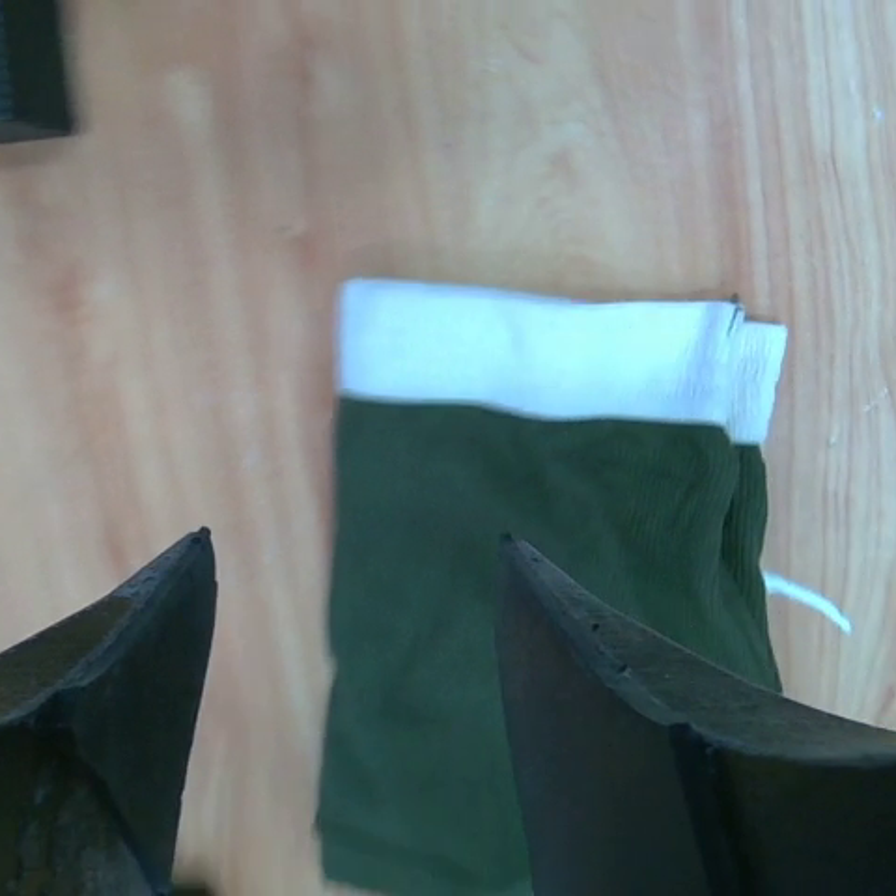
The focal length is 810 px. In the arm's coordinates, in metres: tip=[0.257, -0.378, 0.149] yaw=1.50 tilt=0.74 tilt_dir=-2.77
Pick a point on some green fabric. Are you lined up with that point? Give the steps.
Green fabric: pixel (630, 495)
Spot straight below the gripper: (492, 428)
Offset right in the picture ≈ 0.043 m
Offset up in the picture ≈ -0.019 m
Picture right, in the arm's axes = (cos(yaw), sin(yaw)) = (cos(1.50), sin(1.50)) = (0.071, 0.997)
Picture up, in the arm's axes = (-sin(yaw), cos(yaw)) = (-0.997, 0.071)
Move = offset right × picture right + offset up × picture up = 0.043 × (0.071, 0.997) + (-0.019) × (-0.997, 0.071) = (0.022, 0.042) m
Goal = tip + move = (0.257, -0.378) + (0.022, 0.042) = (0.279, -0.336) m
Distance to move = √(0.022² + 0.042²) = 0.047 m
Lined up (within 0.02 m)? 0.047 ≥ 0.02, so no
